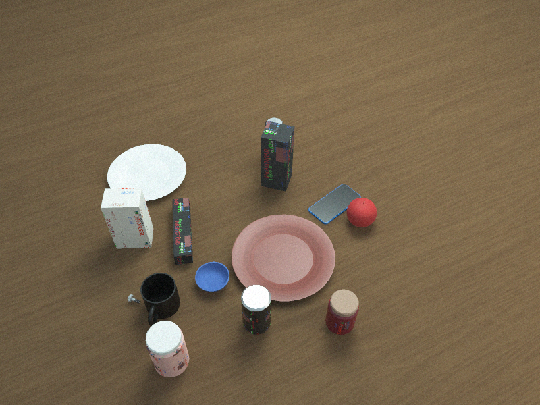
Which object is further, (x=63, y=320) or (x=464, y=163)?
(x=464, y=163)

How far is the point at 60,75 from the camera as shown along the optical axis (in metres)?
1.801

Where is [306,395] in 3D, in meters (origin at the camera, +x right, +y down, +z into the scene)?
(0.079, 0.413, 1.093)

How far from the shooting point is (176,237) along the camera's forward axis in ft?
4.295

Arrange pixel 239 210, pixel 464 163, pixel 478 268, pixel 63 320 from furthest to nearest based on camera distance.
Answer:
1. pixel 464 163
2. pixel 239 210
3. pixel 478 268
4. pixel 63 320

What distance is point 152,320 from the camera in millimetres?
1148

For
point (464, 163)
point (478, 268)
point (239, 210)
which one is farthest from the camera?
point (464, 163)

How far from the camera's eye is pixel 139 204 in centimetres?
121.2

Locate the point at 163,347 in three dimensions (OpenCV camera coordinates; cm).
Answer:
(-21.3, 29.2, 102.6)

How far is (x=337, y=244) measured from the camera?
1.345 m

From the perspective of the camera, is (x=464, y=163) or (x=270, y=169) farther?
(x=464, y=163)

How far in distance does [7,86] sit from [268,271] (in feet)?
3.826

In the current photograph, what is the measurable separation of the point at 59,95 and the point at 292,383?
4.067 feet

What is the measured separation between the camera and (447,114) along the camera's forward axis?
1679mm

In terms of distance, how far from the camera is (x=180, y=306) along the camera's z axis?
1.227 meters

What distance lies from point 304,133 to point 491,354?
32.49 inches

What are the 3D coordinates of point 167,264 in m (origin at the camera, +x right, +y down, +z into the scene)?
(-0.261, 0.157, 1.303)

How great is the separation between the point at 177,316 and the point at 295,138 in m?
0.682

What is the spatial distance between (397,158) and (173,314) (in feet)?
2.648

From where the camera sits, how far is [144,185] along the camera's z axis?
146.9 centimetres

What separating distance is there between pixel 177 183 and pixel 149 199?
93mm

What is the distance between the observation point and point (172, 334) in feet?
3.427
